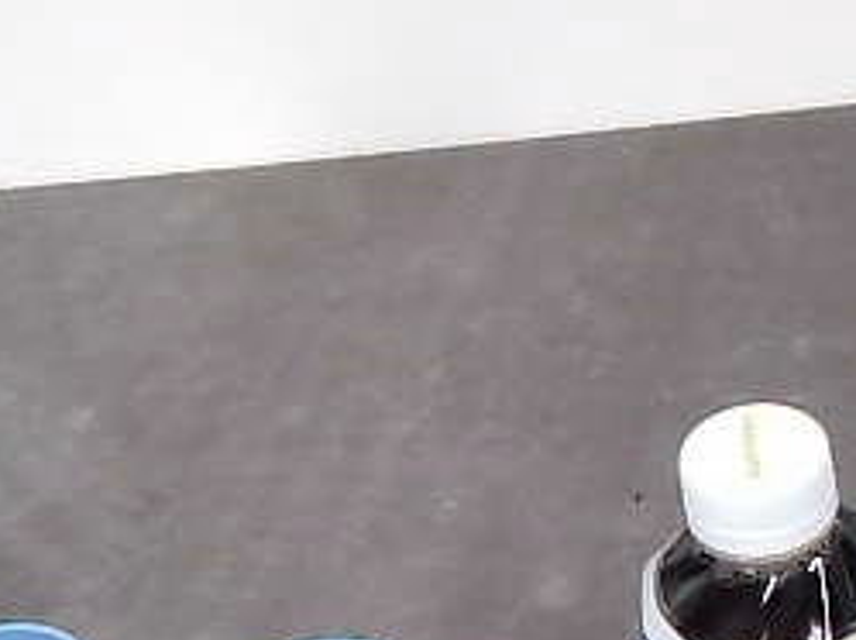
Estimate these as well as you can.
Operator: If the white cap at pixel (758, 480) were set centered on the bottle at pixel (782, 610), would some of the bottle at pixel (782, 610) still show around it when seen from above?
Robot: yes
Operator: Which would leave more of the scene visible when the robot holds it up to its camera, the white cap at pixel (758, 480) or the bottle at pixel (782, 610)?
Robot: the white cap
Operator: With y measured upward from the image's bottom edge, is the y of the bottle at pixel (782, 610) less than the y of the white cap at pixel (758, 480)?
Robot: yes
